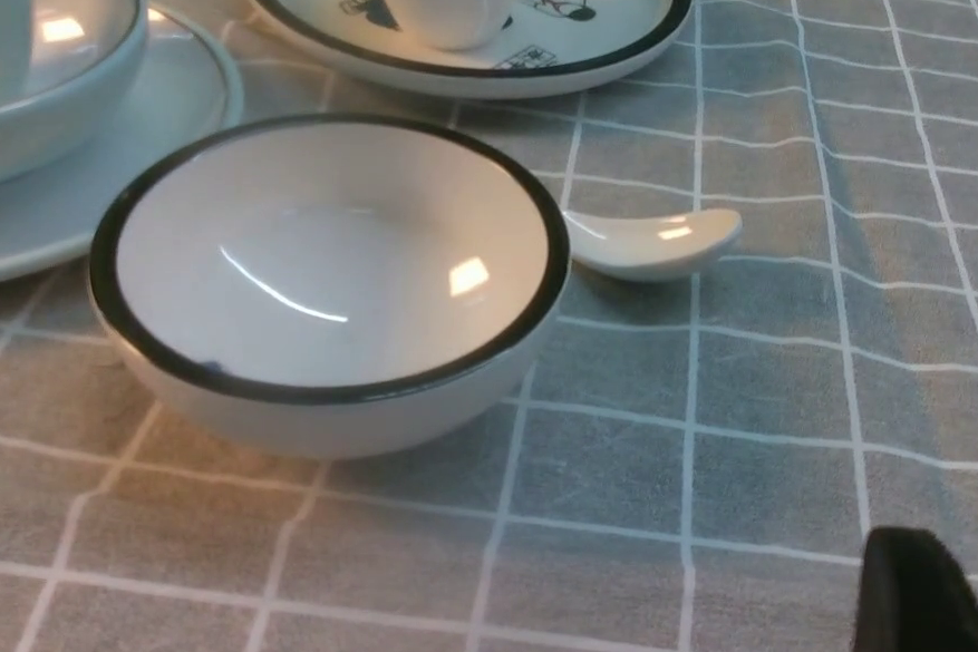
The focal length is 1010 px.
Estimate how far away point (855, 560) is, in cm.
26.5
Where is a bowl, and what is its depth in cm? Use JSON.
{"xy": [328, 260], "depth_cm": 28.5}
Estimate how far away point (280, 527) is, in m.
0.252
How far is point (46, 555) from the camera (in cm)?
24.0
